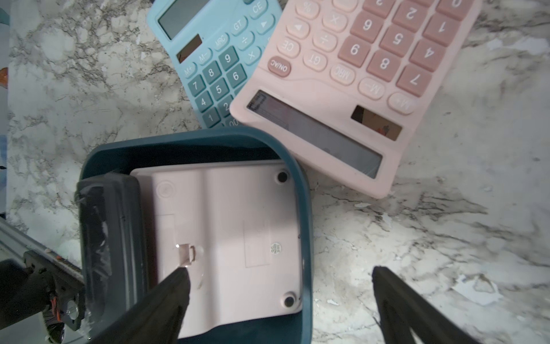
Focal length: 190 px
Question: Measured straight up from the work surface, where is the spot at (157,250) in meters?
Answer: 0.083 metres

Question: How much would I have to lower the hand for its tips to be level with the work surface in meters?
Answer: 0.088 metres

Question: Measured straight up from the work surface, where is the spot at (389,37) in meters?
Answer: 0.026 metres

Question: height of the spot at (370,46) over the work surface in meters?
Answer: 0.028 metres

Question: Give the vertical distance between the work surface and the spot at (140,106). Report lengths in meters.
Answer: 0.000 metres

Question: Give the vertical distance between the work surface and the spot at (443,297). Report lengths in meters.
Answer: 0.000 metres

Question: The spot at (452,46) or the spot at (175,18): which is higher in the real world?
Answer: the spot at (175,18)

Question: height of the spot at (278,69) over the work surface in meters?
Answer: 0.044 metres

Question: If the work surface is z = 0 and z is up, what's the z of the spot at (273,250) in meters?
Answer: 0.036 metres

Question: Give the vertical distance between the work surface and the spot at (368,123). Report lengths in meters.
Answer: 0.029 metres

